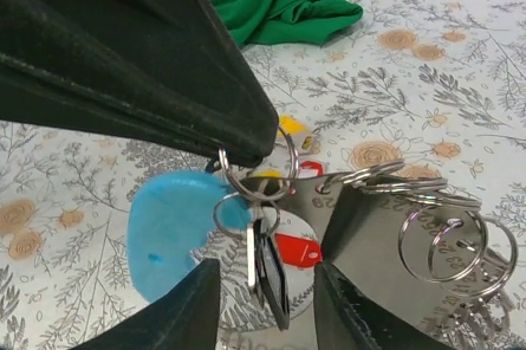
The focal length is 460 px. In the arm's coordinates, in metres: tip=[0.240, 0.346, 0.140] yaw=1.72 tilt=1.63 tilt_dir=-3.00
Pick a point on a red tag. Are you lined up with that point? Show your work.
Red tag: pixel (299, 251)
Going straight down, the gripper lands at: (265, 272)
Offset right in the image: about 0.000 m
Offset up in the image: about 0.110 m
Image right, in the arm's axes = (cos(yaw), sin(yaw)) = (cos(1.72), sin(1.72)) = (-0.149, 0.989)
Image up, in the arm's axes = (-sin(yaw), cos(yaw)) = (-0.989, -0.149)
Move = offset right * image right + offset up * image up = 0.000 * (-0.149, 0.989) + 0.110 * (-0.989, -0.149) = (-0.109, -0.016) m
New position = tip + move = (0.240, 0.346) + (-0.109, -0.016) = (0.131, 0.330) m
Distance to move = sqrt((-0.109)^2 + (-0.016)^2) = 0.110 m
Lined up (within 0.02 m)? 0.110 >= 0.02, so no
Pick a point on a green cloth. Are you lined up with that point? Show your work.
Green cloth: pixel (267, 7)
Going straight down, the gripper lands at: (265, 272)
Offset right in the image: about -0.017 m
Offset up in the image: about 0.412 m
Image right, in the arm's axes = (cos(yaw), sin(yaw)) = (cos(1.72), sin(1.72)) = (-0.149, 0.989)
Image up, in the arm's axes = (-sin(yaw), cos(yaw)) = (-0.989, -0.149)
Move = offset right * image right + offset up * image up = -0.017 * (-0.149, 0.989) + 0.412 * (-0.989, -0.149) = (-0.405, -0.078) m
New position = tip + move = (0.240, 0.346) + (-0.405, -0.078) = (-0.165, 0.268) m
Distance to move = sqrt((-0.405)^2 + (-0.078)^2) = 0.412 m
Lined up (within 0.02 m)? 0.412 >= 0.02, so no
